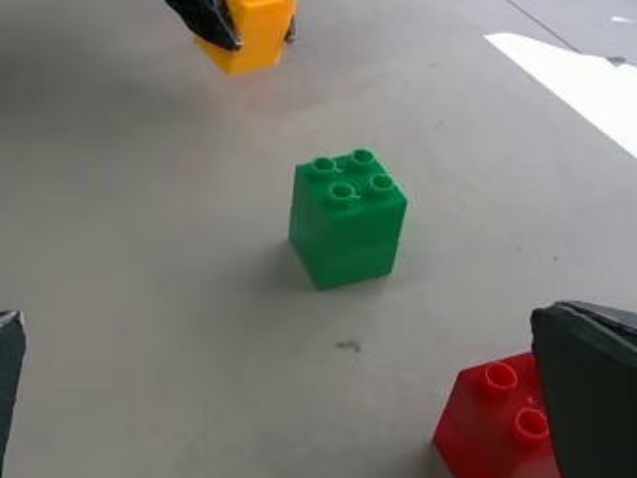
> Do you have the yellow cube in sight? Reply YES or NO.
YES
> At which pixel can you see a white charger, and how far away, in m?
The camera can't see the white charger from here.
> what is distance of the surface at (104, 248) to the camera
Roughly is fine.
0.27 meters
